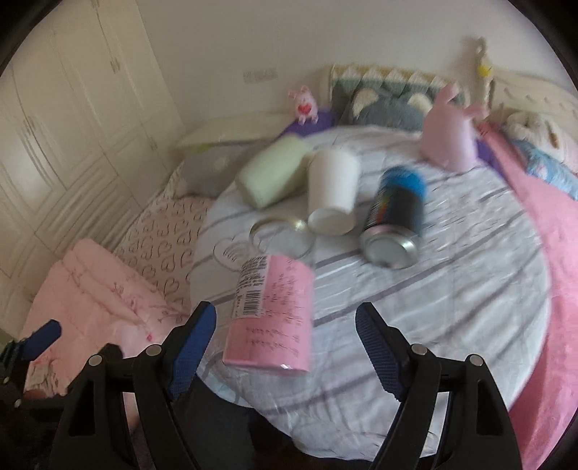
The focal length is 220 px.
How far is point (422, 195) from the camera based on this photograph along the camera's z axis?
21.3 cm

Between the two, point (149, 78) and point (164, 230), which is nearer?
point (164, 230)

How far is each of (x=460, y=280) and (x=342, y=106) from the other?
1013 millimetres

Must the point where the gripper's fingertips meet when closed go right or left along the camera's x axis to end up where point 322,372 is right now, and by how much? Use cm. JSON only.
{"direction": "right", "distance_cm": 3.2}

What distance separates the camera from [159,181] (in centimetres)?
169.2

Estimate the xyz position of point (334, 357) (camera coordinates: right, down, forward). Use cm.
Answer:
(4.4, 9.8, 18.0)

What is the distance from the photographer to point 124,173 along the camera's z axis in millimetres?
1366

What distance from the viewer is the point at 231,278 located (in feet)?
0.835

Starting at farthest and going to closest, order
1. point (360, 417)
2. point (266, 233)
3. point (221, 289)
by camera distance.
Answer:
point (266, 233) > point (221, 289) > point (360, 417)

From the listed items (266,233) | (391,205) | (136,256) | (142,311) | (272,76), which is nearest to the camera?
(391,205)

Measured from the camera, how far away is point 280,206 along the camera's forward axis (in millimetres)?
315

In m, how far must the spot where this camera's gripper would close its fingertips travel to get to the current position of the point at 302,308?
0.037

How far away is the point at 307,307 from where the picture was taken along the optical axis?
0.169 meters

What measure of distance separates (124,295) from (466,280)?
85.3 centimetres

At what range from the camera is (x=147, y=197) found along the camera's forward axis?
5.352 feet

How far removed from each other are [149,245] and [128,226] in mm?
780

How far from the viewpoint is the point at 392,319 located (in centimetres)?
18.7

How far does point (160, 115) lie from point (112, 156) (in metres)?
0.563

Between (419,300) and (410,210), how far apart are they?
0.090 m

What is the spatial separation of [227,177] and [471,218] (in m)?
1.039

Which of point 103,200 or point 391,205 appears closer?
point 391,205

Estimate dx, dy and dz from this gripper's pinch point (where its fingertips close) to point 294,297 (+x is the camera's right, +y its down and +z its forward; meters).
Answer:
(0.006, 0.000, 0.034)

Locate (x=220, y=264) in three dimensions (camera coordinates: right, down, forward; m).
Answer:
(-0.081, 0.021, 0.272)

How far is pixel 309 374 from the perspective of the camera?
0.571 feet

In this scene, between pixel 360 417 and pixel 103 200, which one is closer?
pixel 360 417

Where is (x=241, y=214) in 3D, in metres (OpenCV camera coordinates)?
(-0.063, -0.048, 0.320)

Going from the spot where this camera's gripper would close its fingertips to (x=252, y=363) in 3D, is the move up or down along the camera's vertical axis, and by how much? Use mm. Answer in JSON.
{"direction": "down", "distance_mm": 40}
